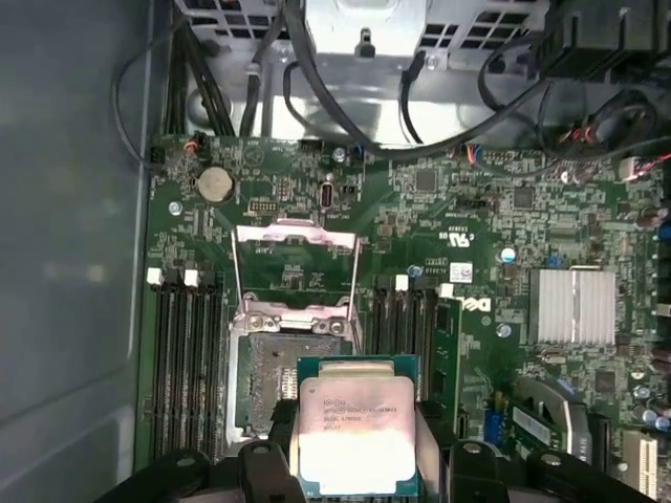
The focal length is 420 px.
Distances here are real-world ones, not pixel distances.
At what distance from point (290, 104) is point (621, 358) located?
0.250 meters

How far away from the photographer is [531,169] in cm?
24.6

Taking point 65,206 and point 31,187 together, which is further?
point 65,206

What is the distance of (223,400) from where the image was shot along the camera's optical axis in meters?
0.239

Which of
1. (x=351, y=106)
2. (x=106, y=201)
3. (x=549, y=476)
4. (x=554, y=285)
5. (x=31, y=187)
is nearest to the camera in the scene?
(x=549, y=476)

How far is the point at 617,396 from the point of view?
241 millimetres

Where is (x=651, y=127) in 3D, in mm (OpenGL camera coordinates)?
(184, 75, -238)

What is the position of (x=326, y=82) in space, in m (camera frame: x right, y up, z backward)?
(-0.004, 0.109, -0.260)

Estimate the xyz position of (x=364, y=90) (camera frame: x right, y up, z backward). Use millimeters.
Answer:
(20, 104, -261)

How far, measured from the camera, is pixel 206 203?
0.800 ft

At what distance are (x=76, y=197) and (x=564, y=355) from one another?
0.878 feet

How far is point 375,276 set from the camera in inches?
9.55

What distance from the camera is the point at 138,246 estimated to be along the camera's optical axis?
0.779 ft

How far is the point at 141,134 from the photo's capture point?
23.4cm

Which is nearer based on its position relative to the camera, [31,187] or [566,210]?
[31,187]

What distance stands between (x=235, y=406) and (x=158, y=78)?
0.202 meters

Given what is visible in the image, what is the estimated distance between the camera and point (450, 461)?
0.104m

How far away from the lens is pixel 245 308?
239 millimetres

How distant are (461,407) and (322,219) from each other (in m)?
0.135

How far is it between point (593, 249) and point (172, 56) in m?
0.282

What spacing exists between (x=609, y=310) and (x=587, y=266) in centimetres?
2.7

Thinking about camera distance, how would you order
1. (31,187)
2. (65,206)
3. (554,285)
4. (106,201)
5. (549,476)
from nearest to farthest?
1. (549,476)
2. (31,187)
3. (65,206)
4. (106,201)
5. (554,285)

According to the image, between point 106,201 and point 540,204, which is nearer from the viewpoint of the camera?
point 106,201
